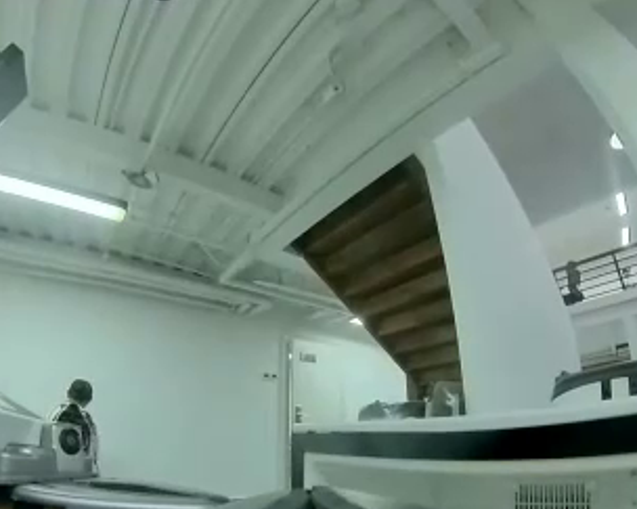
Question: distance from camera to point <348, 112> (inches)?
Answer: approximately 76in

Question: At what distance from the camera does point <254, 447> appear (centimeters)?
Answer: approximately 305cm

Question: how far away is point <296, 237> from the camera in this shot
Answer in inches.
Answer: approximately 103in

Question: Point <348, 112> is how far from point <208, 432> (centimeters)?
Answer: approximately 314cm

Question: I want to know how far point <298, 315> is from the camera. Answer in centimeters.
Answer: approximately 410cm

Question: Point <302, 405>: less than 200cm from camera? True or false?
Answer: false

